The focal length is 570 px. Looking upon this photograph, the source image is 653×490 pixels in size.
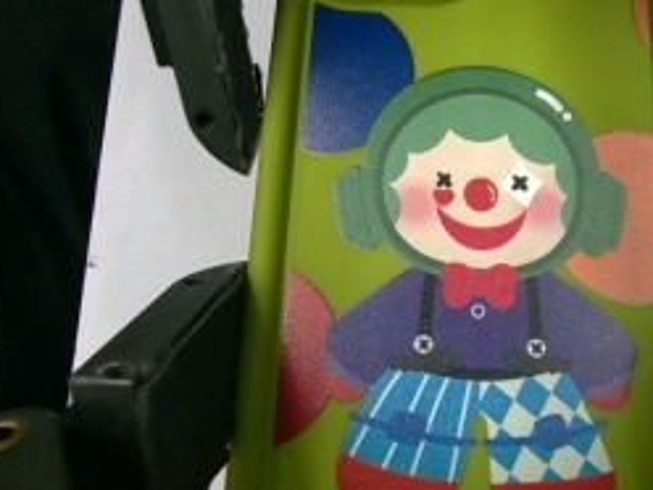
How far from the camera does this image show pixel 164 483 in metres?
0.063

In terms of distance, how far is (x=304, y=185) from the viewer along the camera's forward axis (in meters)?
0.089

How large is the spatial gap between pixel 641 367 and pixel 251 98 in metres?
0.078

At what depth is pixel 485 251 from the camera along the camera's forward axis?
0.267ft

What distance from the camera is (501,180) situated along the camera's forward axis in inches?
3.29

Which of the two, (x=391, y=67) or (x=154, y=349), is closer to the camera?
(x=154, y=349)

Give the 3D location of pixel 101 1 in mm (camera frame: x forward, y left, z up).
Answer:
(302, 109, 120)

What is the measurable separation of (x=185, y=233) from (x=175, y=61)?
85 mm

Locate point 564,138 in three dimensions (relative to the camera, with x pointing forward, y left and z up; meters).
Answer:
(0.084, -0.037, 0.016)

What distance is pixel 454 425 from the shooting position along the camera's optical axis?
7.7 centimetres

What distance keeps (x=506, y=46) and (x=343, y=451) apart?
0.219ft

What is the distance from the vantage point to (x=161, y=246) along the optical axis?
0.176 m

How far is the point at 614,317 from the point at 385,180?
3.9 centimetres

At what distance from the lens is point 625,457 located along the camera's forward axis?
0.233ft

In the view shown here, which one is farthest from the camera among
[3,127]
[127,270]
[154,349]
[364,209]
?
[3,127]

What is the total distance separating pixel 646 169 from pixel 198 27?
2.84 inches

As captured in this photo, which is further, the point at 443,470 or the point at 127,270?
the point at 127,270

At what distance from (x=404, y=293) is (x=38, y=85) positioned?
10.56 inches

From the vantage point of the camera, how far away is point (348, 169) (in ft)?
0.288

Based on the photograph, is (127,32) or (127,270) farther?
(127,32)

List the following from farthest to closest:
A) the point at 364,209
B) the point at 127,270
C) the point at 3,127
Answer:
the point at 3,127, the point at 127,270, the point at 364,209

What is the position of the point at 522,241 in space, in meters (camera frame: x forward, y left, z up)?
(0.081, -0.029, 0.001)

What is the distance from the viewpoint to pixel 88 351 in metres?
0.169
